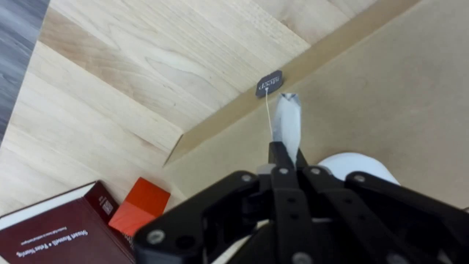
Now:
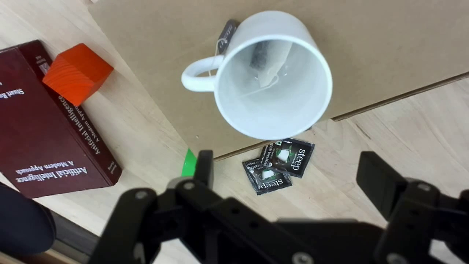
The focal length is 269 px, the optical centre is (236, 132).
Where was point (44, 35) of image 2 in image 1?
[104, 175]
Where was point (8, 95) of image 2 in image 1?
[72, 237]
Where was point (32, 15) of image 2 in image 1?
[93, 161]
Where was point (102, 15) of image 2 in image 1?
[175, 174]
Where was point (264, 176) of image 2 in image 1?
out of view
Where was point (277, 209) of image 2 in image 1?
out of view
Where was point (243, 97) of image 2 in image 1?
hidden
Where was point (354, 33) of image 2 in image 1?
[427, 156]
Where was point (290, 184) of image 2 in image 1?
out of view
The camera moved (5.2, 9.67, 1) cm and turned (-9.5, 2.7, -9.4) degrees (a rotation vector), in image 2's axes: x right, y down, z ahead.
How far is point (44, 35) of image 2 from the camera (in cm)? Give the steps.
Match in image 1: (104, 175)
Lens distortion: small
With the camera's turn undone = (104, 175) rotated by (9.5, -2.7, 9.4) degrees = (87, 107)
Parallax in y = 107 - 35 = 72 px
Pixels from centre = 107 - 132 = -25 px
Depth = (focal length · move down - pixels from centre · move ahead) / parallax = (269 · 9.67 - (-25) · 1) / 72 = (2601.23 - (-25)) / 72 = 2626.23 / 72 = 36.5 cm
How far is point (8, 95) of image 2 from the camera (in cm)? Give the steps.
Match in image 1: (72, 237)
Lens distortion: small
With the camera's turn undone = (72, 237) rotated by (9.5, -2.7, 9.4) degrees = (50, 163)
Parallax in y = 163 - 95 = 68 px
Pixels from centre = 163 - 132 = 31 px
Depth = (focal length · move down - pixels from centre · move ahead) / parallax = (269 · 9.67 - 31 · 1) / 68 = (2601.23 - 31) / 68 = 2570.23 / 68 = 37.8 cm
